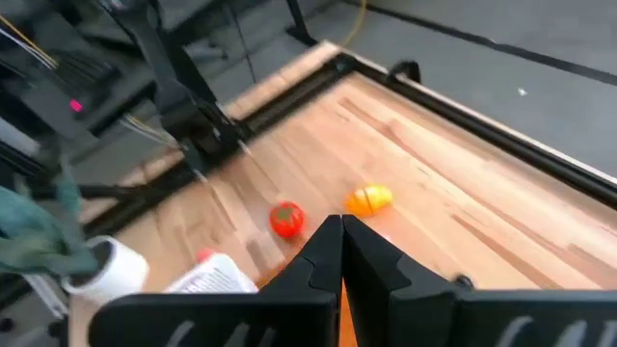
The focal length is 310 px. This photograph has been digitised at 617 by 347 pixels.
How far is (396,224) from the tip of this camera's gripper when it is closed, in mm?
368

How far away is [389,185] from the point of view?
0.501 m

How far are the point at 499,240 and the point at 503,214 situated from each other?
4.0cm

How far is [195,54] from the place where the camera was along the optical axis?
10.142 feet

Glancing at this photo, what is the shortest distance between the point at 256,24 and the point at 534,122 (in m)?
2.670

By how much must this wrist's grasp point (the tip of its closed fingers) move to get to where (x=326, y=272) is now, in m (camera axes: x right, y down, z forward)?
(-0.008, 0.002, -0.044)

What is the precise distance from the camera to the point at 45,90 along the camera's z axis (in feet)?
3.476

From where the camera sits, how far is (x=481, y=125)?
50.9 centimetres

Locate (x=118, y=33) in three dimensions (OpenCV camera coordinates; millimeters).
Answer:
(-683, -489, 1073)

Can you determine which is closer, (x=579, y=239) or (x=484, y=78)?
(x=579, y=239)

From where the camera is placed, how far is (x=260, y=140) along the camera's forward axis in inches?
26.50

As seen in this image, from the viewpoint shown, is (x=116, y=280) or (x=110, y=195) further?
(x=110, y=195)

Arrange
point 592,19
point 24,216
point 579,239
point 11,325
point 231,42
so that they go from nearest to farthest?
point 579,239 < point 24,216 < point 11,325 < point 592,19 < point 231,42

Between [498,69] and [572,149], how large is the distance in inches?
25.82

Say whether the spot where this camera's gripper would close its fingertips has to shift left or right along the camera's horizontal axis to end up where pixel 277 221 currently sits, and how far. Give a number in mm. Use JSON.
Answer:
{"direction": "left", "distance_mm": 67}

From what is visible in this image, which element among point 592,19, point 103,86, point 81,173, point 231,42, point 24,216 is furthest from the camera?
point 231,42

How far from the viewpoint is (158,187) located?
639mm

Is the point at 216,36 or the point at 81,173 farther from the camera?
the point at 216,36

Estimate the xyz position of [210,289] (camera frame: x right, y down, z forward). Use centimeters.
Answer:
(-13.9, 15.5, 41.7)

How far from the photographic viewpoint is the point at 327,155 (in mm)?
584

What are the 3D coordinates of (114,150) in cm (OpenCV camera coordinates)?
(-165.4, -19.3, 255.6)

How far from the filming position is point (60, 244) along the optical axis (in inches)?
16.63

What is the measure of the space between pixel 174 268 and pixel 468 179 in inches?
19.50

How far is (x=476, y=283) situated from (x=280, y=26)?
3049mm

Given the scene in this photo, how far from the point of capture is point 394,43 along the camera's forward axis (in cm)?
224.7

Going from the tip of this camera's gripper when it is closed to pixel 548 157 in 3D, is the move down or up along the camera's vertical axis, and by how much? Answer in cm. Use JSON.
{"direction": "up", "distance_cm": 4.2}

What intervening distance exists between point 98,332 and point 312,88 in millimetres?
713
